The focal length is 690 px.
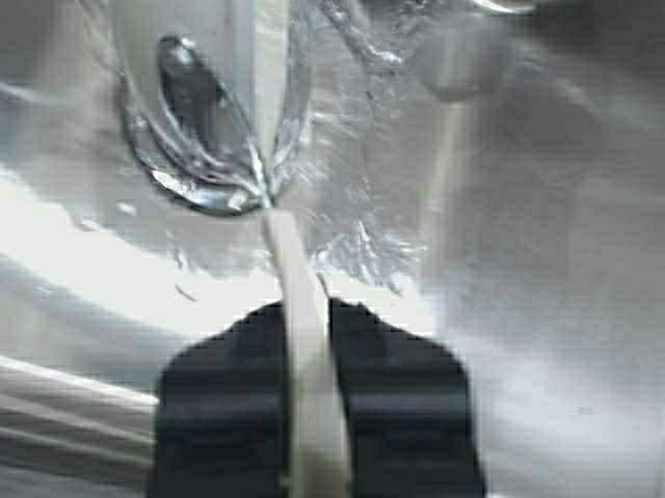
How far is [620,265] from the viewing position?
390 mm

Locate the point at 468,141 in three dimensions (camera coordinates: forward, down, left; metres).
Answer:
(0.418, -0.078, -0.082)

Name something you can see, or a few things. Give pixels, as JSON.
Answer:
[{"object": "drain", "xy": [215, 195]}, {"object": "pan", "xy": [289, 254]}]

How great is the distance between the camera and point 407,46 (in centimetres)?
43.1

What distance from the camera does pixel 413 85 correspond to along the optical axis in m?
0.426

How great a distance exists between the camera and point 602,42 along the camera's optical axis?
417 millimetres

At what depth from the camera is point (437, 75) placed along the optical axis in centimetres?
42.8

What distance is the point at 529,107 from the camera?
419mm

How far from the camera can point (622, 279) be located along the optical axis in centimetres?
38.9

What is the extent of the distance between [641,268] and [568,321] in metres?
0.050

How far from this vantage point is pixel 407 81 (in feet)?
1.399

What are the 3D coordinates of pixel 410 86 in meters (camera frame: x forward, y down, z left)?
(0.425, -0.114, -0.048)

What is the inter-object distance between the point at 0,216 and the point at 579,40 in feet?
1.146
